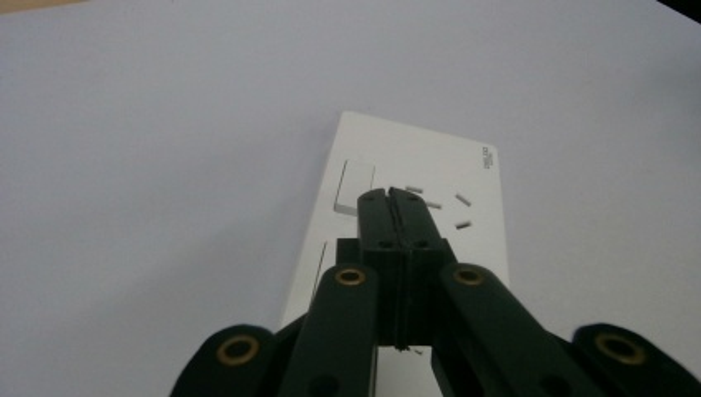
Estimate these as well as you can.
The nearer to the camera, of the spot at (599,225) and the spot at (625,338), is the spot at (625,338).
By my estimate, the spot at (156,169) is 18.0 centimetres from the camera.
Of the spot at (476,237) and the spot at (377,70), the camera is farther from the spot at (377,70).
The scene depth at the spot at (93,50) is 22.2 centimetres.
The camera's distance to the spot at (476,313) comes out to 6.2 centimetres.
The distance separating the spot at (625,338) and the spot at (599,225) is roughly 17.3 centimetres.
